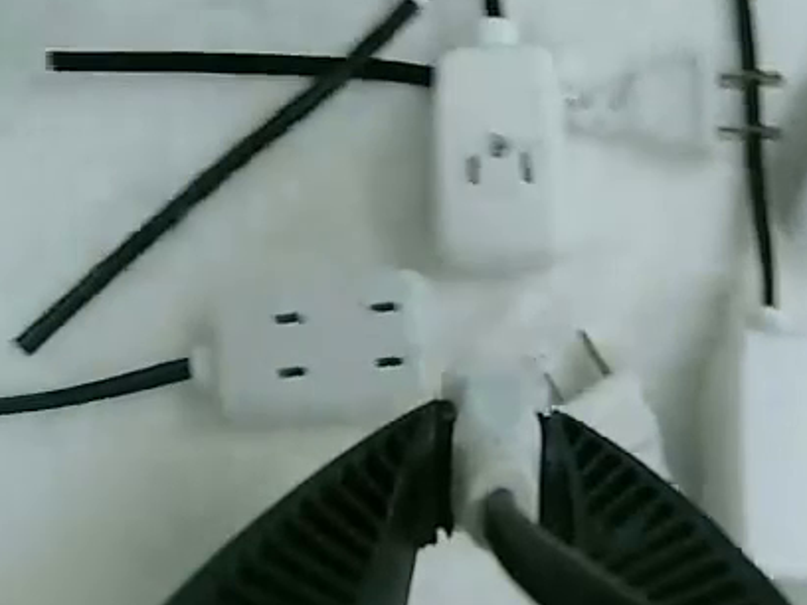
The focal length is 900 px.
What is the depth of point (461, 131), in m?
0.20
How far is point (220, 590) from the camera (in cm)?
9.2
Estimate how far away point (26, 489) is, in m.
0.21
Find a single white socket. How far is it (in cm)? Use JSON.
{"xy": [495, 157], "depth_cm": 19.9}
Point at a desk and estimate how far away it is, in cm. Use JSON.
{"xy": [88, 544], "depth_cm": 20.7}
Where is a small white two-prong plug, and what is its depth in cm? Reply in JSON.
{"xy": [495, 392], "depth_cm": 13.4}
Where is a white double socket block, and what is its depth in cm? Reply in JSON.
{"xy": [313, 356], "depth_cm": 21.4}
